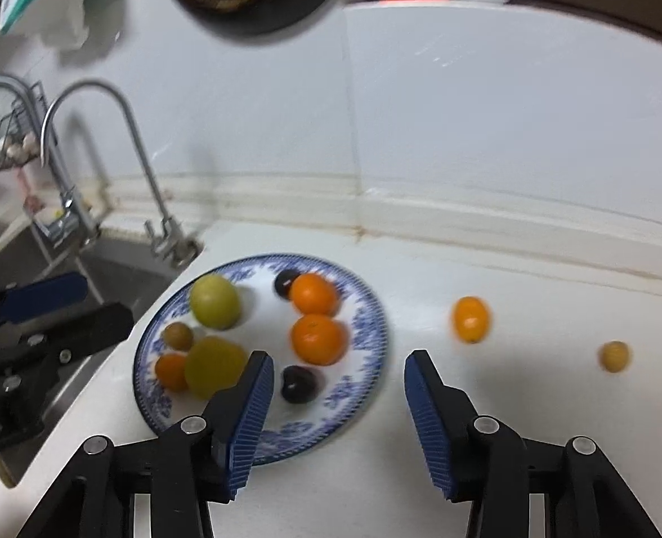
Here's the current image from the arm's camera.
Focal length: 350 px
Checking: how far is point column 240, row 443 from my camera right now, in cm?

7.5 centimeters

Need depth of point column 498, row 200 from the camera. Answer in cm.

31.6 centimeters

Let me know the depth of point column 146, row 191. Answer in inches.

19.9 inches

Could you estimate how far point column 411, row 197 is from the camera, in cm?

35.4 centimeters

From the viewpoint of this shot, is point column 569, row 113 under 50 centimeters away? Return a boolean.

true

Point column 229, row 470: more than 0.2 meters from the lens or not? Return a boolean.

false

